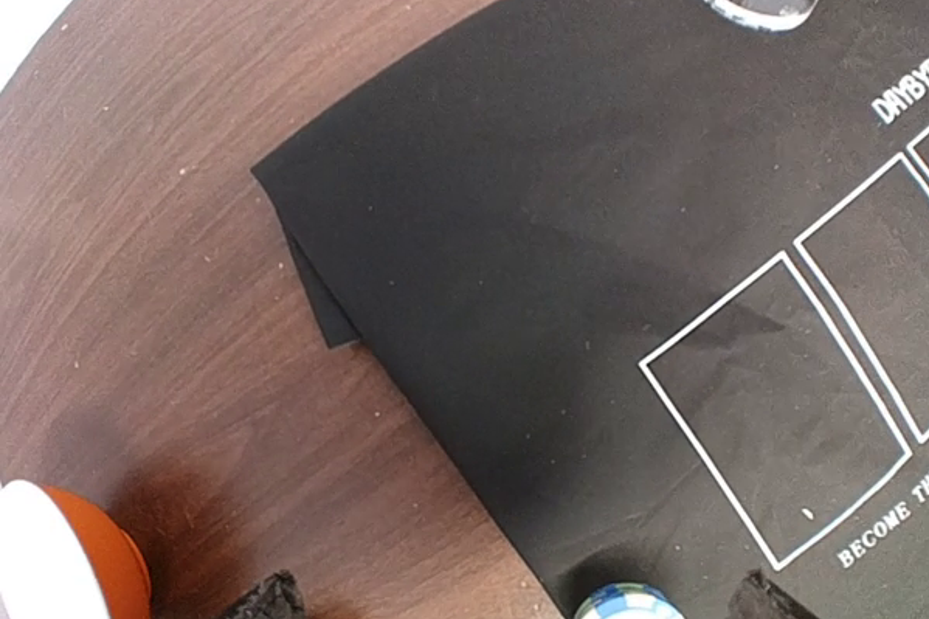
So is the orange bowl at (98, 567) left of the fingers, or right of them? Left for the orange bowl at (98, 567).
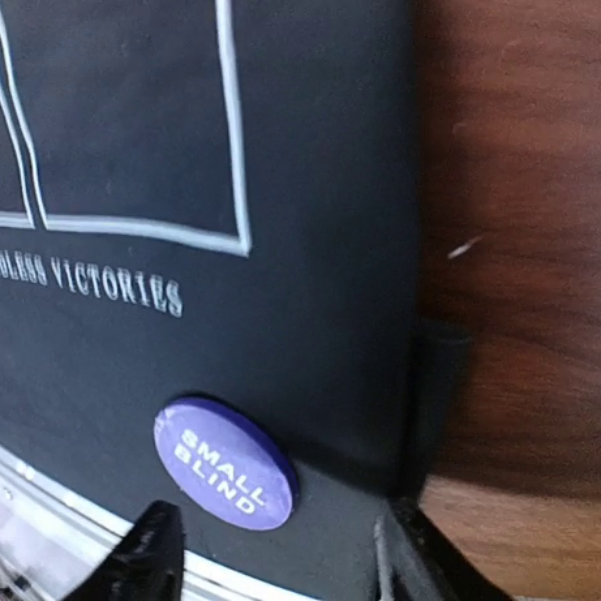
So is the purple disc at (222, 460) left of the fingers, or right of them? Left for the purple disc at (222, 460).
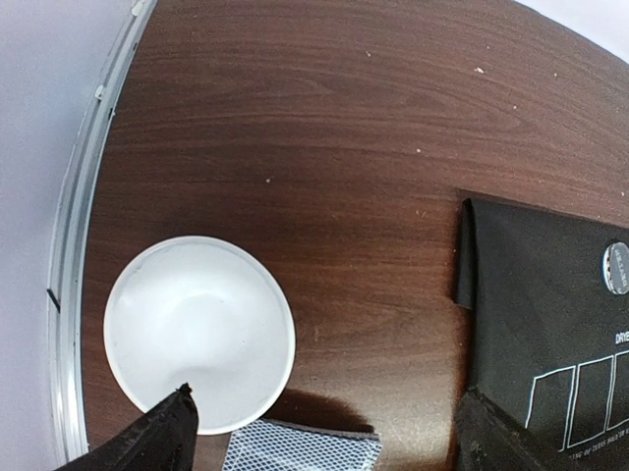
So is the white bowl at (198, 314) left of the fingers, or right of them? Left for the white bowl at (198, 314).
